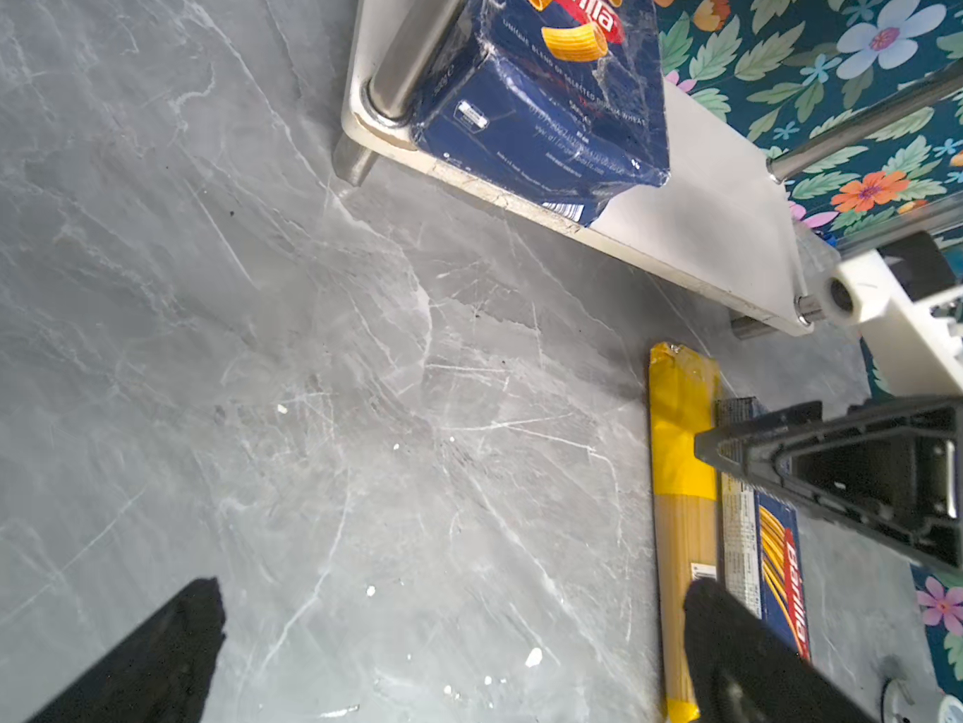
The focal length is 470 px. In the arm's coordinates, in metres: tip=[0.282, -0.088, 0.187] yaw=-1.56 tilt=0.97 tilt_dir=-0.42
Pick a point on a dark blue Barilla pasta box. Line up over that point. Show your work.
Dark blue Barilla pasta box: at (537, 106)
Spot straight below the gripper: (265, 569)
Offset right in the image ≈ 0.072 m
Offset up in the image ≈ 0.193 m
Image right, in the arm's axes = (cos(yaw), sin(yaw)) = (cos(-1.56), sin(-1.56)) = (0.011, -1.000)
Image up, in the arm's axes = (-sin(yaw), cos(yaw)) = (1.000, 0.011)
Move = offset right × image right + offset up × image up = 0.072 × (0.011, -1.000) + 0.193 × (1.000, 0.011) = (0.194, -0.070) m
Goal = tip + move = (0.282, -0.088) + (0.194, -0.070) = (0.476, -0.158) m
Length of the move = √(0.194² + (-0.070)²) = 0.206 m
Already lined up (within 0.02 m)? 0.206 ≥ 0.02, so no
